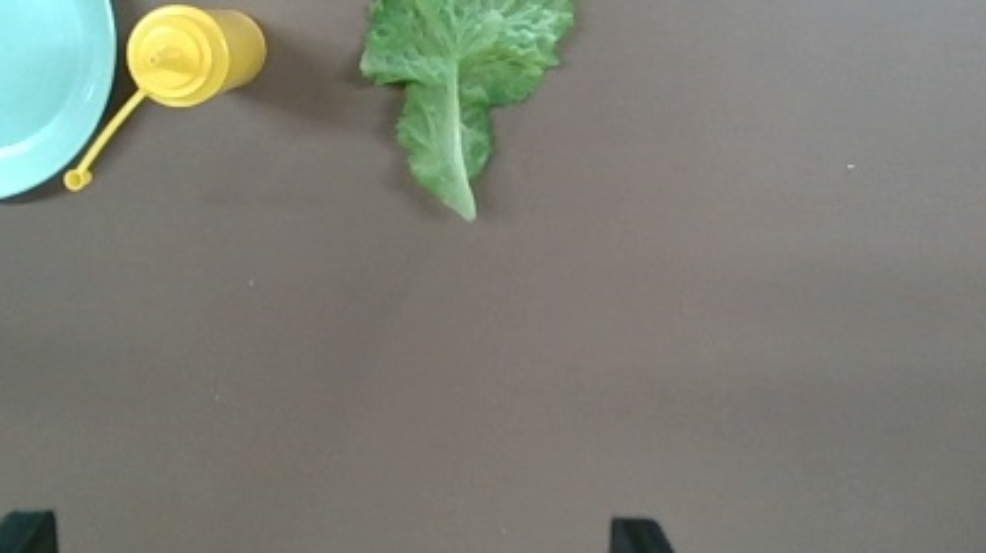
**Question:** If the green lettuce leaf got shoved away from the yellow bottle seen at (190, 54), would it move to the right from the camera's view?
**Answer:** Yes

**Question:** If this image were rotated 180 degrees, on which side of the yellow bottle seen at (190, 54) would the green lettuce leaf be, right or left?
**Answer:** Left

